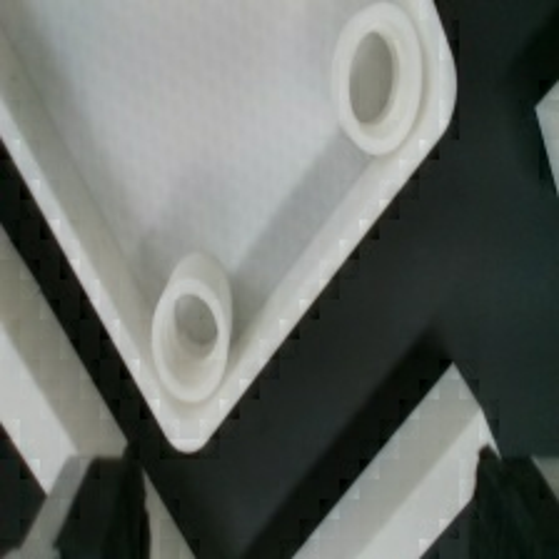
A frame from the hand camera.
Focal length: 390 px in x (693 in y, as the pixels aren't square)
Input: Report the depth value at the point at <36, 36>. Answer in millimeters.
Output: 176 mm.
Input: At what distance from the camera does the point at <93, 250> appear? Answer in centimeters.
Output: 18 cm.
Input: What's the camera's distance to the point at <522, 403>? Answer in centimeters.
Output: 22 cm.
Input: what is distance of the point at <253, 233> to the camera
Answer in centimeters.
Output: 20 cm.
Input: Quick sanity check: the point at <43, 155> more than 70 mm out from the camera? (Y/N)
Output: Y.
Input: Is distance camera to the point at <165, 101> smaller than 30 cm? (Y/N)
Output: Y.
